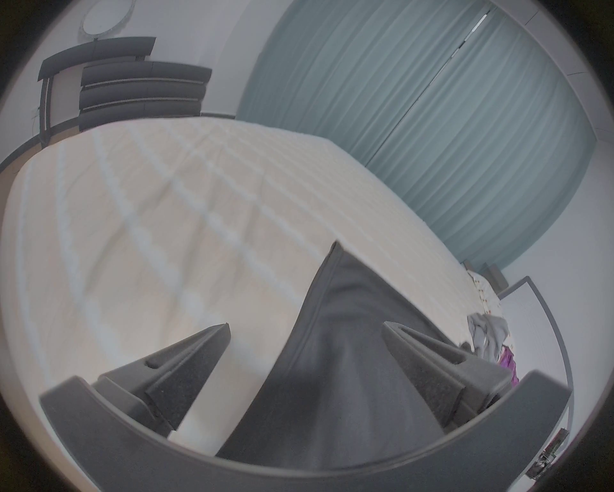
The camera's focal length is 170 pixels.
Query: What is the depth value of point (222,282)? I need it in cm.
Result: Somewhere near 14.0 cm.
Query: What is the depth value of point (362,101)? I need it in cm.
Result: It's 103.9 cm away.
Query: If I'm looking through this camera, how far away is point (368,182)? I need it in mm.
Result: It's roughly 731 mm from the lens.
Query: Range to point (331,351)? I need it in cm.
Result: Approximately 14.0 cm.
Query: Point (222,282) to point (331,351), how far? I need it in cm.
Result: Approximately 12.2 cm.
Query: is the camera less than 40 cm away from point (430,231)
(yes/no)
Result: No.
